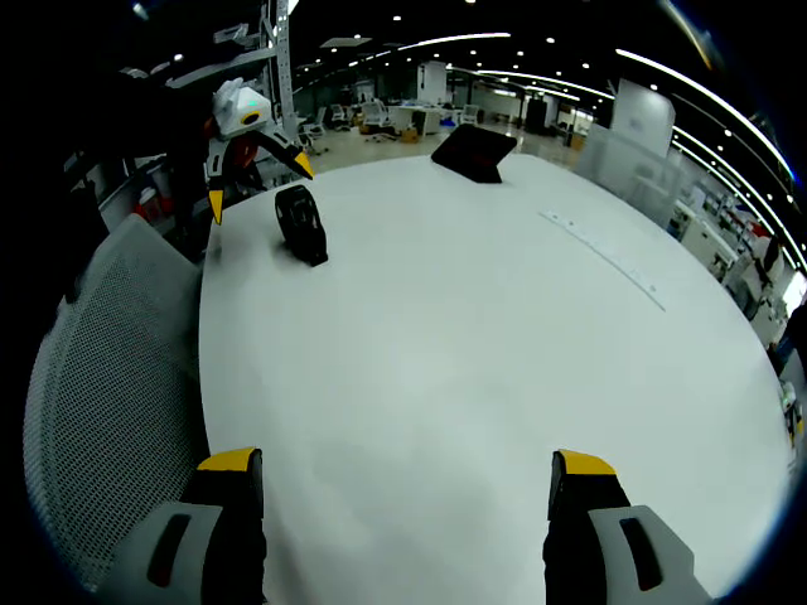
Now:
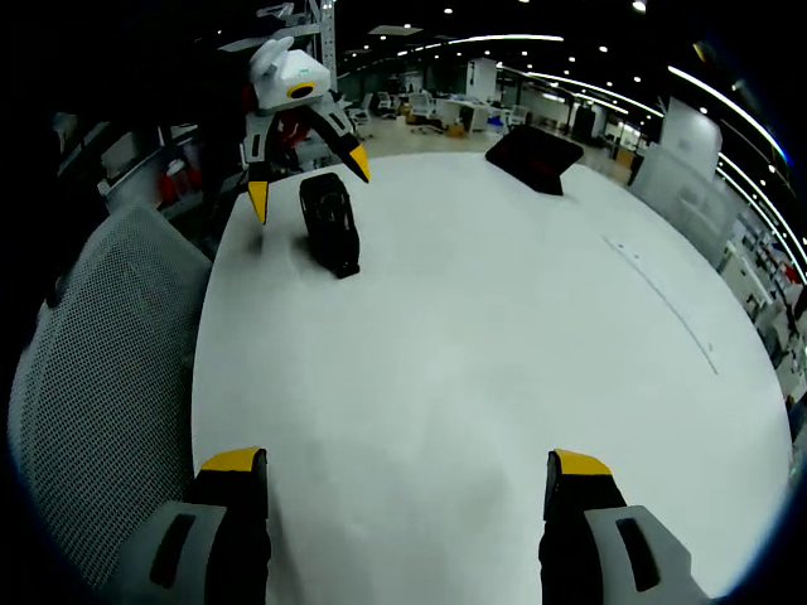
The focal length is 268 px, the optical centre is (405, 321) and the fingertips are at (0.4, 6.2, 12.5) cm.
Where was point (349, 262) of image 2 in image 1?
[319, 253]
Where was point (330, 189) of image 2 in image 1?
[300, 197]
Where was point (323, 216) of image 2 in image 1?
[297, 218]
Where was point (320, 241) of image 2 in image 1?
[295, 239]
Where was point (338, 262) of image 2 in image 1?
[311, 255]
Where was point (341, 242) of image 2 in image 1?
[312, 238]
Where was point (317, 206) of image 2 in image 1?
[291, 210]
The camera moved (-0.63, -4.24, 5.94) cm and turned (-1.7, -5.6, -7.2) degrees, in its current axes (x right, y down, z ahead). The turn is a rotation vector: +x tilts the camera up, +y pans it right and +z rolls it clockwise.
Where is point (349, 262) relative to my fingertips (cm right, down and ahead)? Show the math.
Same point in image 1: (319, 253)
Lens distortion: too large to triangulate
Estimated depth ≈ 25.1 cm
Right of the camera ≈ -5.4 cm
Down from the camera ≈ -5.7 cm
From the fingertips = (right, down, depth) - fingertips = (-5.4, -5.7, 25.1) - (0.4, 6.2, 12.5) = (-5.8, -11.9, 12.6) cm
Would the fingertips close on that exact spot? no
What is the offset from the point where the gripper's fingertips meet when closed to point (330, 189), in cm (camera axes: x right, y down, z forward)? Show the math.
Same point in image 1: (300, 197)
Lens distortion: too large to triangulate
Estimated depth ≈ 23.0 cm
Right of the camera ≈ -7.2 cm
Down from the camera ≈ -12.7 cm
From the fingertips = (right, down, depth) - fingertips = (-7.2, -12.7, 23.0) - (0.4, 6.2, 12.5) = (-7.6, -18.9, 10.5) cm
Would the fingertips close on that exact spot? no
